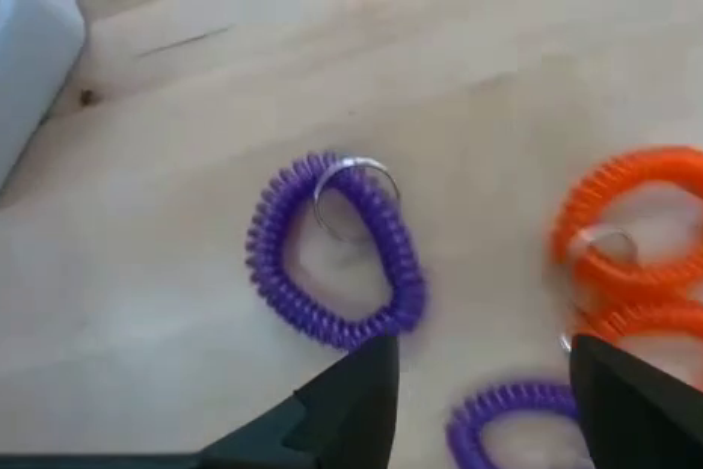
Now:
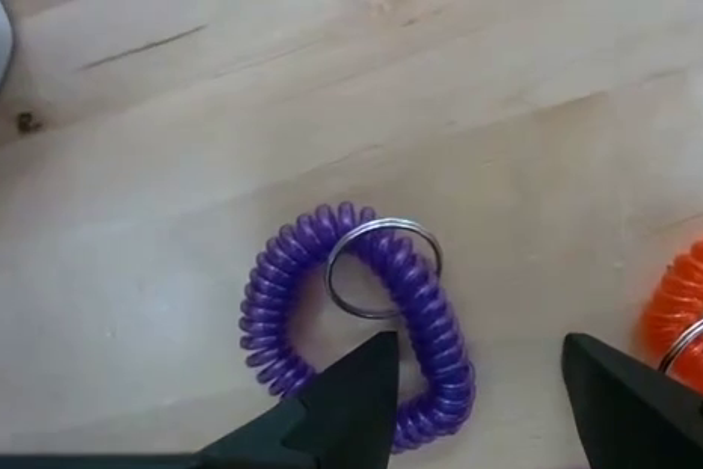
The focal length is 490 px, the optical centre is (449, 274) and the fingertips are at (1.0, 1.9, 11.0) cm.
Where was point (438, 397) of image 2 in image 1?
[400, 301]
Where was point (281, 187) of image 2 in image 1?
[281, 142]
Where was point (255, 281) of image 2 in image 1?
[259, 214]
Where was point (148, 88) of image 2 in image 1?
[186, 71]
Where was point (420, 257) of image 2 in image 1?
[383, 189]
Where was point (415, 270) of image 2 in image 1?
[380, 200]
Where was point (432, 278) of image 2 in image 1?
[393, 204]
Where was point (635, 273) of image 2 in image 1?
[543, 200]
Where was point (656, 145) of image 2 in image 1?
[554, 108]
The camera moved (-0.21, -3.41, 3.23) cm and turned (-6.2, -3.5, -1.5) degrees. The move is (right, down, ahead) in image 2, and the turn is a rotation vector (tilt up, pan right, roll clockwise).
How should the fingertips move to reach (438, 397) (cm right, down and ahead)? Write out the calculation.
In image 1: (400, 301)
Lens distortion: small
Without the rotation = (400, 301) rotated by (6.2, 3.5, 1.5) degrees = (430, 247)
Disparity in y = 247 - 397 = -150 px
Pixels from centre = 247 - 274 = -27 px
Depth = (focal length * move down - pixels from centre * move ahead) / disparity = (490 * (-3.41) - (-27) * 3.23) / (-150) = (-1670.9 - (-87.21)) / (-150) = -1583.69 / (-150) = 10.6 cm
Right of the camera = (x - centre x) * depth / focal length = (438 - 449) * 10.6 / 490 = -0.2 cm
Down from the camera = (y - centre y) * depth / focal length = (397 - 274) * 10.6 / 490 = 2.7 cm
Offset = (right, down, depth) - fingertips = (-0.2, 2.7, 10.6) - (1.0, 1.9, 11.0) = (-1.2, 0.8, -0.4) cm
If I closed now, would that point be between the fingertips? yes
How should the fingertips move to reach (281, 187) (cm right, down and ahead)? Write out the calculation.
In image 1: (281, 142)
Lens distortion: small
Without the rotation = (281, 142) rotated by (6.2, 3.5, 1.5) degrees = (313, 82)
Disparity in y = 82 - 187 = -105 px
Pixels from centre = 82 - 274 = -192 px
Depth = (focal length * move down - pixels from centre * move ahead) / disparity = (490 * (-3.41) - (-192) * 3.23) / (-105) = (-1670.9 - (-620.16)) / (-105) = -1050.74 / (-105) = 10.0 cm
Right of the camera = (x - centre x) * depth / focal length = (281 - 449) * 10.0 / 490 = -3.4 cm
Down from the camera = (y - centre y) * depth / focal length = (187 - 274) * 10.0 / 490 = -1.8 cm
Offset = (right, down, depth) - fingertips = (-3.4, -1.8, 10.0) - (1.0, 1.9, 11.0) = (-4.4, -3.7, -1.0) cm
If I closed now, would that point be between the fingertips? no
